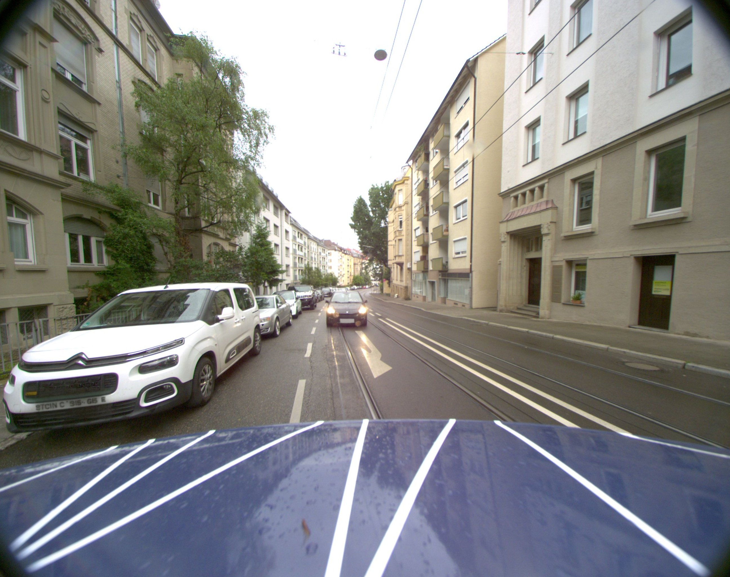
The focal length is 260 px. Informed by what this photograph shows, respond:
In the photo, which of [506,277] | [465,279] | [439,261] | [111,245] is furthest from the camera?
[439,261]

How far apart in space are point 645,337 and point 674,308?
1.03 metres

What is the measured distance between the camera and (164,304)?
414cm

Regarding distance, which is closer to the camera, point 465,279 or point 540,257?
point 540,257

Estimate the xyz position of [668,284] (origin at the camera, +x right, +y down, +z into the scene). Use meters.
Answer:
(8.83, -0.18, 7.50)

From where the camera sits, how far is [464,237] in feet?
59.8

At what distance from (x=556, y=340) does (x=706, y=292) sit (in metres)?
3.51

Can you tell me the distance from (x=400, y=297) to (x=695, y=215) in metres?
32.3

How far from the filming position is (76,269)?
9.63 m

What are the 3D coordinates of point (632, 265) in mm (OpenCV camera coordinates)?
(8313, -799, 8025)

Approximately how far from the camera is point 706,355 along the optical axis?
18.4ft

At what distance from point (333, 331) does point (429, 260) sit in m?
17.8

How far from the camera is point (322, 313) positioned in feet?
53.9

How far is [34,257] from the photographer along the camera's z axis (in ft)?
23.6

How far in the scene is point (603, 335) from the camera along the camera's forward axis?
7.91 m

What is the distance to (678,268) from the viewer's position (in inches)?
274

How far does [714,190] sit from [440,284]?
1690cm

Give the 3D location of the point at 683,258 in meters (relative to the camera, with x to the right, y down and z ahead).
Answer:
(8.47, -0.89, 6.86)

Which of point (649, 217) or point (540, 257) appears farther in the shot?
point (540, 257)

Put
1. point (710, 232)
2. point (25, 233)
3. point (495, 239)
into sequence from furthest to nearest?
1. point (495, 239)
2. point (25, 233)
3. point (710, 232)

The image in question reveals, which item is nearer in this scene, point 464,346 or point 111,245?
point 464,346

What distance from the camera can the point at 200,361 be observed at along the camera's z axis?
3.54 m

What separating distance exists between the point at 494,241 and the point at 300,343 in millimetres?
14759
